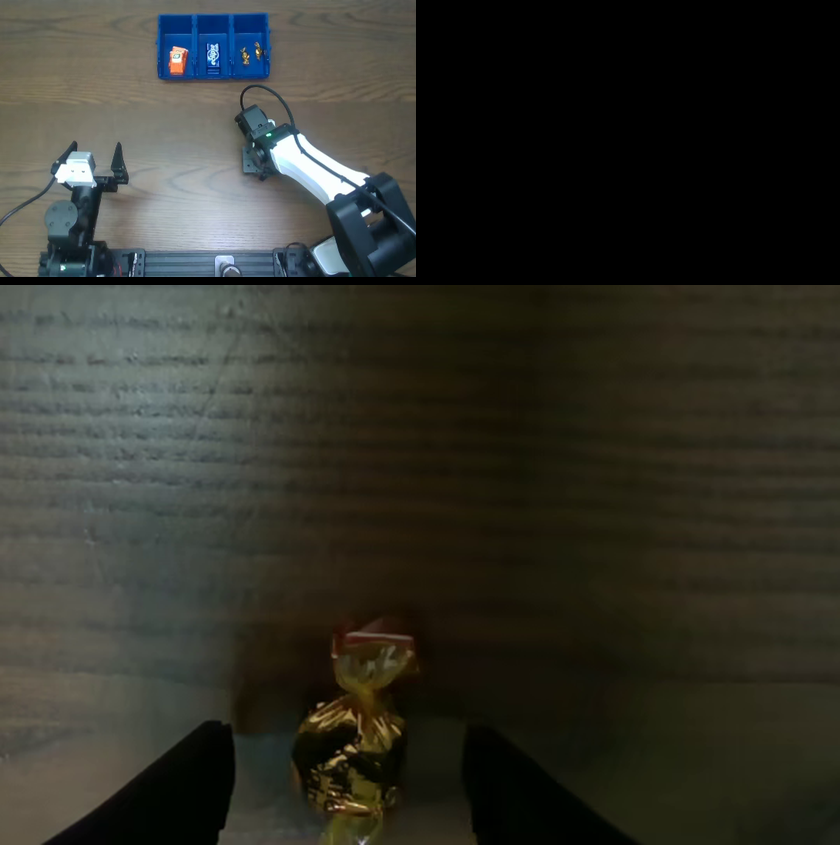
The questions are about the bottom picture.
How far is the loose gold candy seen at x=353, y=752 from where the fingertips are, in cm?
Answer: 0.7
